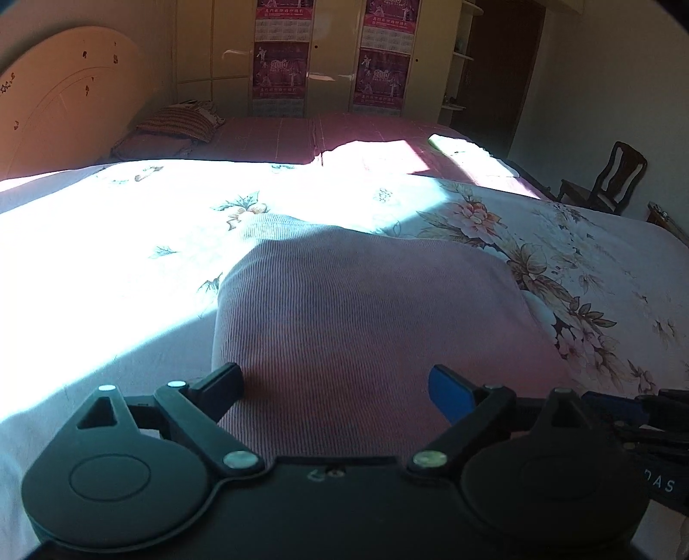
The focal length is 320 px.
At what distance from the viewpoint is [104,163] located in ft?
3.325

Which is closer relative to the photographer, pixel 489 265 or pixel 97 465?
pixel 97 465

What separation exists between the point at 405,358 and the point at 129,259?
0.844ft

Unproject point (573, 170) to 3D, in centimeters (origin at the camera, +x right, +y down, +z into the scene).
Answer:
(212.9, -109.7, 213.9)

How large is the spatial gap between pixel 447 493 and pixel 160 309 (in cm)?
23.9

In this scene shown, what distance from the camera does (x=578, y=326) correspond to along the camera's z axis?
0.259 metres

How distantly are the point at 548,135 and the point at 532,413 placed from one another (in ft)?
11.207

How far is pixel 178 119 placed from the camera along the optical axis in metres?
1.216

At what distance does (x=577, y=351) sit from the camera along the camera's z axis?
23.4 centimetres

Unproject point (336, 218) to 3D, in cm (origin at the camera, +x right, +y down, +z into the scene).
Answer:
(-0.1, -7.9, 33.7)

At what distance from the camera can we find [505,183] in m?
1.124

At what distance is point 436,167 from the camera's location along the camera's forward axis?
113.4 centimetres

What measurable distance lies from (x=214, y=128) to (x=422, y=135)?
1.063 m

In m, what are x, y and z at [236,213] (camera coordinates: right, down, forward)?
(-0.107, -0.084, 0.323)

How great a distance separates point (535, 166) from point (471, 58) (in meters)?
1.292

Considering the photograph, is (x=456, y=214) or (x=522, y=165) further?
(x=522, y=165)

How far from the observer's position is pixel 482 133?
8.823 feet

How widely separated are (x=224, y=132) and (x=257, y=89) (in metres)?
0.755

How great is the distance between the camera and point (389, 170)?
1.038 meters

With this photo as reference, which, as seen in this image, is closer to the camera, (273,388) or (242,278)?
(273,388)

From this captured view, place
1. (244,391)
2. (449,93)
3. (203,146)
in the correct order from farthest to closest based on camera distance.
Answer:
(449,93) → (203,146) → (244,391)

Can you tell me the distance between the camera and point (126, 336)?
20.2 cm

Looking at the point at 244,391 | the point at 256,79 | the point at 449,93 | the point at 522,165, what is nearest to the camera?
the point at 244,391
